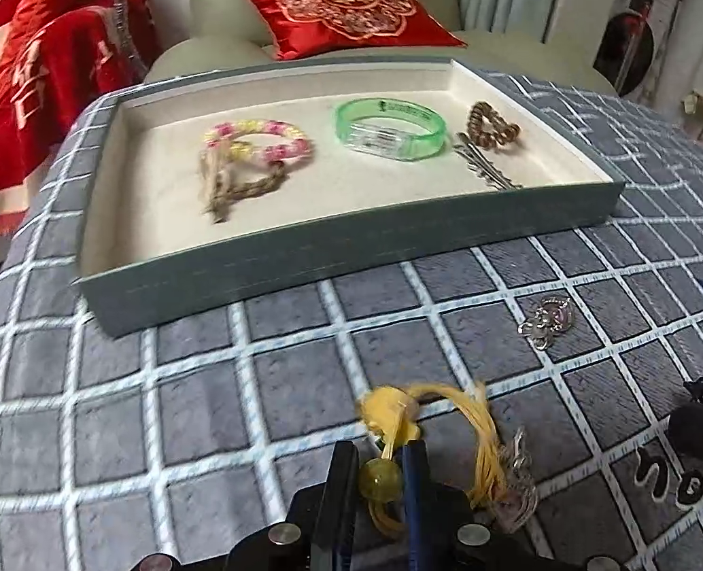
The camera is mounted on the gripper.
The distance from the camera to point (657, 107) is 1782 mm.
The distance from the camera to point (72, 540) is 100 mm.
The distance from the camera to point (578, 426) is 137 mm.
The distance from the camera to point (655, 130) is 420 mm.
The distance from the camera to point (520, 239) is 214 mm.
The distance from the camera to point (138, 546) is 102 mm.
